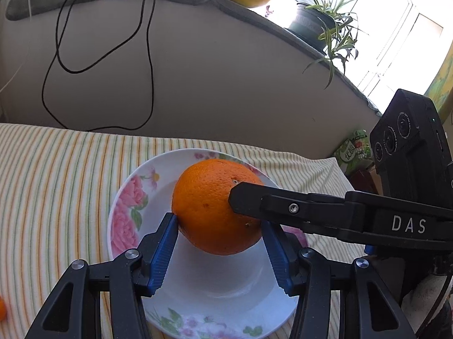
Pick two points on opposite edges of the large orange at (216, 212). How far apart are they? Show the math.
Physical span ~ 6.3 cm
Endpoints: (215, 254), (218, 159)
Apparent span = sqrt((218 - 215)**2 + (254 - 159)**2) = 95 px
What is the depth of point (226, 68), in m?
0.363
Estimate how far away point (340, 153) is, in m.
0.712
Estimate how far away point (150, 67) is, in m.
0.317
